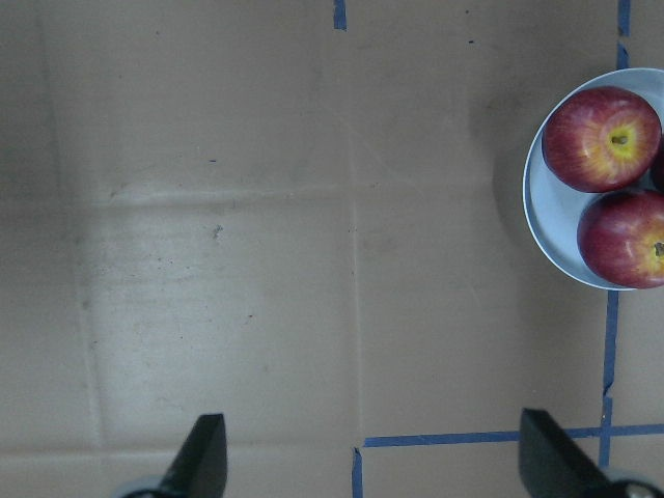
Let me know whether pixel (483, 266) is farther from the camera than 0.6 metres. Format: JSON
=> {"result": false}
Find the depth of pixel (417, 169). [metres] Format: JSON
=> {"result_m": 0.418}
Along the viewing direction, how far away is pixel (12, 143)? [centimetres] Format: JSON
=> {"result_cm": 41.3}
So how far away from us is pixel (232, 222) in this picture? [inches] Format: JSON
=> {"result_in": 16.7}
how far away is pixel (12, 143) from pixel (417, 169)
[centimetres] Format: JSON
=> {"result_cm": 35.0}
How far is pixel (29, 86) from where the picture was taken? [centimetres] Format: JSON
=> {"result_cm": 40.6}
